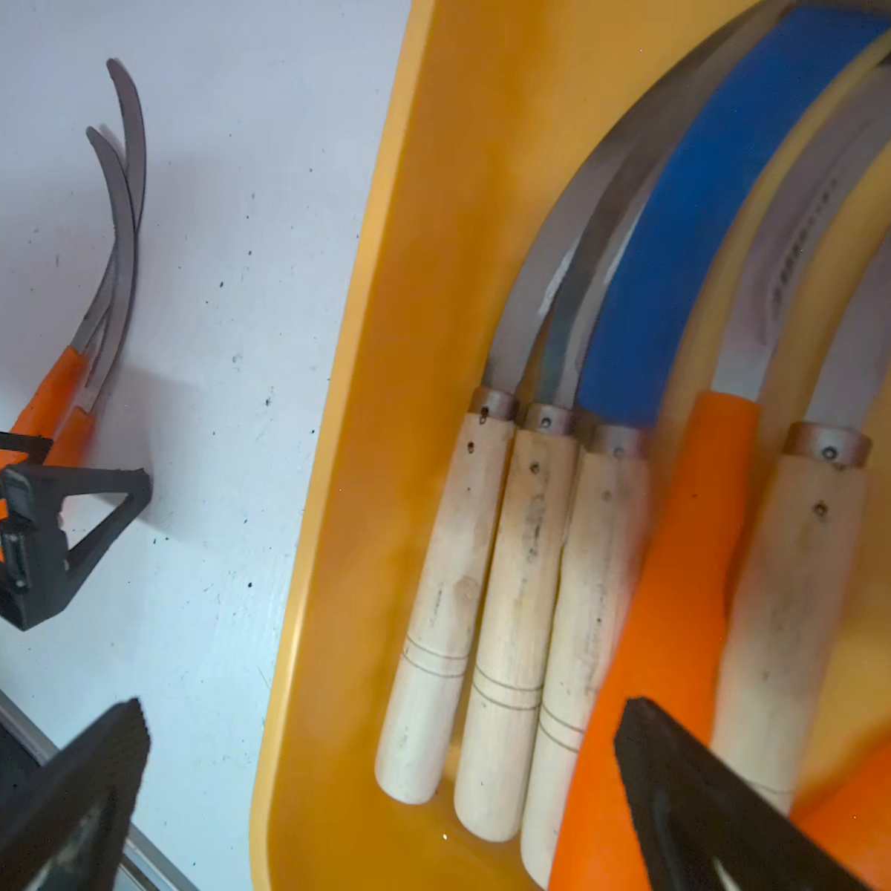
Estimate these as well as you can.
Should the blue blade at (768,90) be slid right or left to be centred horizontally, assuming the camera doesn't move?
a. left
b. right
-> a
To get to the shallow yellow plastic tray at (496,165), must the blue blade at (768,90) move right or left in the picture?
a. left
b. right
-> a
